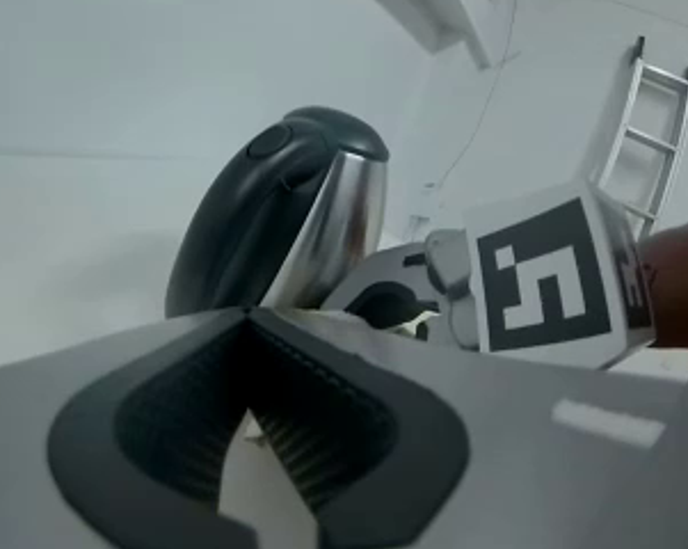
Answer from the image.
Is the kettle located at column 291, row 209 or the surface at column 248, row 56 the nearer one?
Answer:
The kettle located at column 291, row 209
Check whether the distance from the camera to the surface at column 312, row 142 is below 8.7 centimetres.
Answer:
No
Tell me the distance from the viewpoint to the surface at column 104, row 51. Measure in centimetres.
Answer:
Around 34.3 centimetres
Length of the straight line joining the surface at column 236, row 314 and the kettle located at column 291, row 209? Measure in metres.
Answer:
Around 0.124 metres
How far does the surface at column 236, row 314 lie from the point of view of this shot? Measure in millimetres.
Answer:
Around 108 millimetres
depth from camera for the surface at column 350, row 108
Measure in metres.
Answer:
Around 1.006 metres
